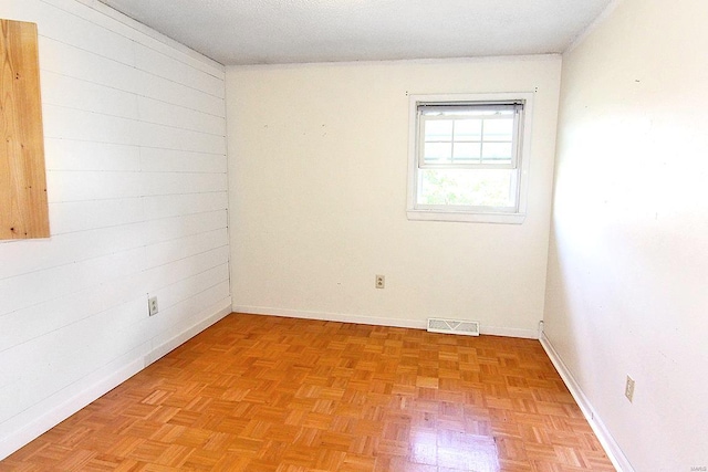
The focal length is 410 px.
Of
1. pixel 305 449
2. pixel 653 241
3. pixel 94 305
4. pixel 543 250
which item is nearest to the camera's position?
pixel 653 241

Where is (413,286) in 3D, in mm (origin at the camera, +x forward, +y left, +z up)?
(3580, -514, -442)

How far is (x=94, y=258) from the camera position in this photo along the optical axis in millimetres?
2350

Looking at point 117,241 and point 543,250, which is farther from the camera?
point 543,250

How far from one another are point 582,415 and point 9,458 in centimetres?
287

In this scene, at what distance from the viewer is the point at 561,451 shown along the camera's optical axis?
77.7 inches

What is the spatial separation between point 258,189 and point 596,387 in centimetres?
293

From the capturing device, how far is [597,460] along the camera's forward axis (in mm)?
1912

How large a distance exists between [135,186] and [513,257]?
285 centimetres

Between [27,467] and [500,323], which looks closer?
[27,467]

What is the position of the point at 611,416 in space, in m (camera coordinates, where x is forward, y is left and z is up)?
(1.98, -1.24, -0.87)

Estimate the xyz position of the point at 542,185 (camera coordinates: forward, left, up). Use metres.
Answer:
(3.27, -1.49, 0.40)

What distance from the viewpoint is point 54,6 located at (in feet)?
6.76

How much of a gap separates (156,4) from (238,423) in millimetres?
2386

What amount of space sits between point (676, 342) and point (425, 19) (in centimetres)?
212

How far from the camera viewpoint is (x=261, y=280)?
12.7 feet

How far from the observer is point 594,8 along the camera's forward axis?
2.30 metres

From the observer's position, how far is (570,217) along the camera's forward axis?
2766mm

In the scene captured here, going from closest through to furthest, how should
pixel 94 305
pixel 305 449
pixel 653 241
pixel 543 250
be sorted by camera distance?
pixel 653 241, pixel 305 449, pixel 94 305, pixel 543 250

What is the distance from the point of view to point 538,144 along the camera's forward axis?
3.24m

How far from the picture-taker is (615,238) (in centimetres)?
202

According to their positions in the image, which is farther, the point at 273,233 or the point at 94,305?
the point at 273,233

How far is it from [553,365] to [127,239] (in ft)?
9.76
